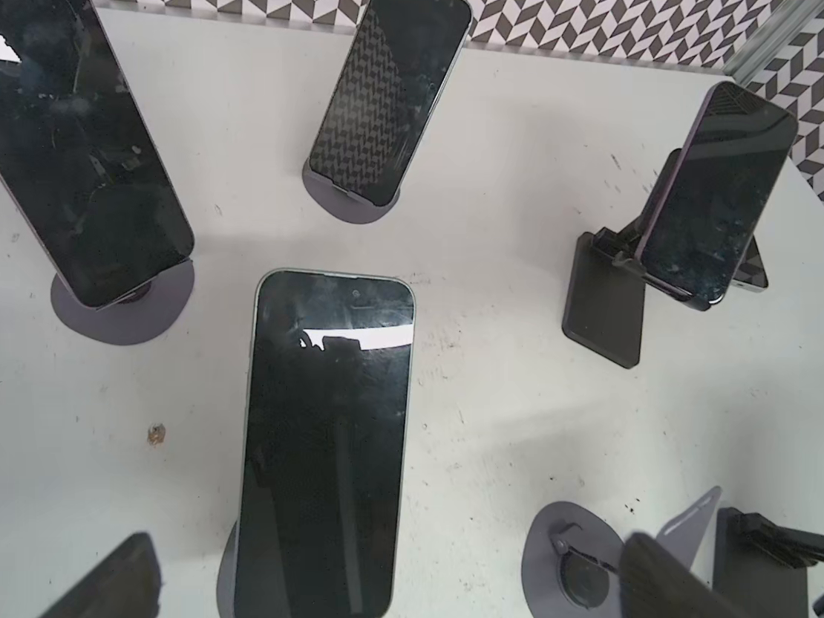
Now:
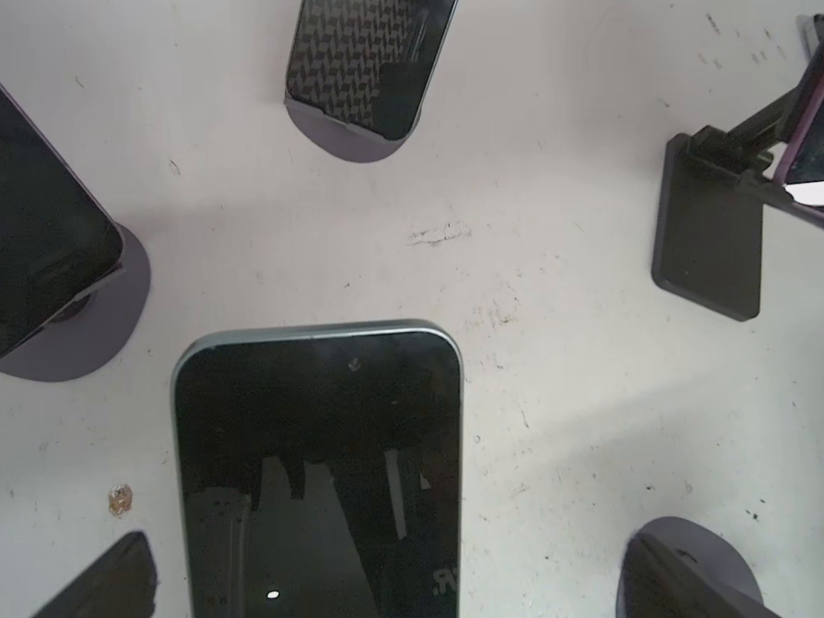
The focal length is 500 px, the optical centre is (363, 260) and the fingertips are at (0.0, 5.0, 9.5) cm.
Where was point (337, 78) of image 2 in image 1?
[344, 162]
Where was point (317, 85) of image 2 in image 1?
[333, 167]
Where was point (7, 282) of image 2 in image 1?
[121, 254]
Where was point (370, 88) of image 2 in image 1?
[366, 174]
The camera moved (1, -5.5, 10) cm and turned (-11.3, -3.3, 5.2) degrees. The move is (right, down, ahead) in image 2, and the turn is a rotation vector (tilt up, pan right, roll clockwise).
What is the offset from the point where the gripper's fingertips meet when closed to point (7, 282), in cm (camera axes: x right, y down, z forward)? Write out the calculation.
In image 1: (121, 254)
Lens distortion: small
Corrected for the turn = (121, 254) rotated by (11.3, 3.3, -5.2) degrees = (148, 176)
Parallax in x = 148 - 7 = 141 px
Pixels from centre = 148 - 363 = -215 px
Depth = (focal length × move right - pixels from centre × move ahead) / parallax = (500 × 1 - (-215) × 10) / 141 = (500 - (-2150)) / 141 = 2650 / 141 = 18.8 cm
Right of the camera = (x - centre x) × depth / focal length = (7 - 363) × 18.8 / 500 = -13.4 cm
Down from the camera = (y - centre y) × depth / focal length = (282 - 260) × 18.8 / 500 = 0.8 cm
From the fingertips = (right, down, depth) - fingertips = (-13.4, 0.8, 18.8) - (0.0, 5.0, 9.5) = (-13.4, -4.2, 9.3) cm
Between the fingers? no
